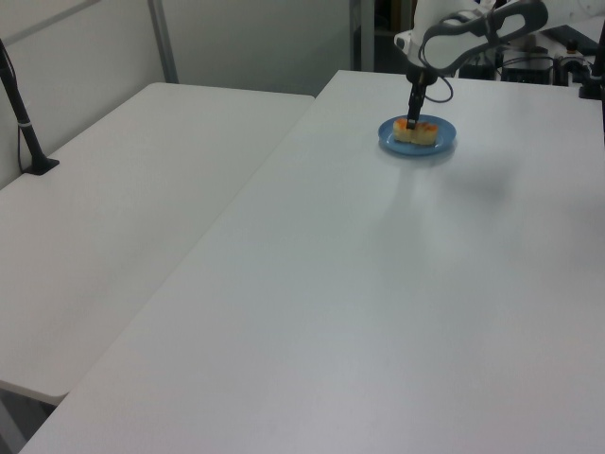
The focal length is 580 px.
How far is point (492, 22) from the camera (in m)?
1.062
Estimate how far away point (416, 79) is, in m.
1.339
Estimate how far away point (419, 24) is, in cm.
124.0
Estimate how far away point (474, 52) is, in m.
1.114
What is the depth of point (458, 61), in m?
1.142
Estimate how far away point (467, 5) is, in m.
1.182
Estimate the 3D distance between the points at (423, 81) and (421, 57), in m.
0.068
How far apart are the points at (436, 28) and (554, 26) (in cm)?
21.8
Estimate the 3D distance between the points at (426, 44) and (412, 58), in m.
0.146
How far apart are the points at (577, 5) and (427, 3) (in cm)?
30.9
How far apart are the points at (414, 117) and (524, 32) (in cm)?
36.7
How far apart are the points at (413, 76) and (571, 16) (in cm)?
38.8
